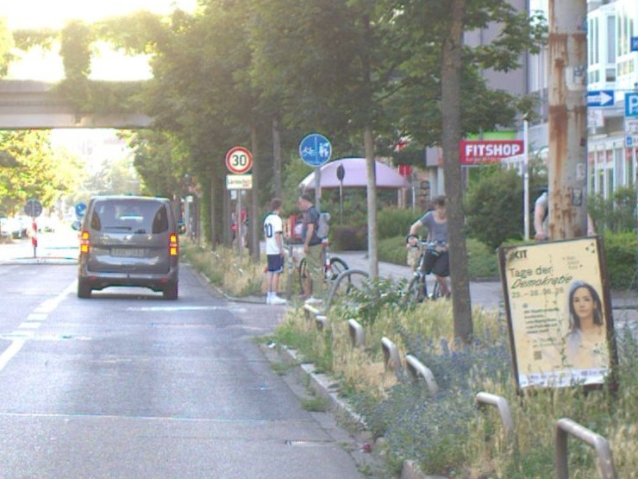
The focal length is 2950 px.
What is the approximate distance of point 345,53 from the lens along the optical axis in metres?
31.8

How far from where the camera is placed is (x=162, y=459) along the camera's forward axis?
62.2ft

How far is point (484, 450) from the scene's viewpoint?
1668 centimetres

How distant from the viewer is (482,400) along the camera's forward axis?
16.7 metres

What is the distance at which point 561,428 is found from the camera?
16.7m

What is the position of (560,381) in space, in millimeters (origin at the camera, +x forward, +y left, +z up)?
(17449, -1419, -829)

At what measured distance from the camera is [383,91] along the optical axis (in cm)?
3215

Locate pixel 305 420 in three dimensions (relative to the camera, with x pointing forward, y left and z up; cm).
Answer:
(2333, 10, -142)

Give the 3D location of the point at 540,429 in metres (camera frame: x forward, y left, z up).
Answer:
(16.29, -1.22, -1.04)

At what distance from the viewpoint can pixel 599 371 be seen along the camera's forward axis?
682 inches

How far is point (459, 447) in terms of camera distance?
55.1 ft

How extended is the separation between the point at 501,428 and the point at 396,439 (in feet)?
11.9

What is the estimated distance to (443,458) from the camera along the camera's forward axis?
16.7 meters
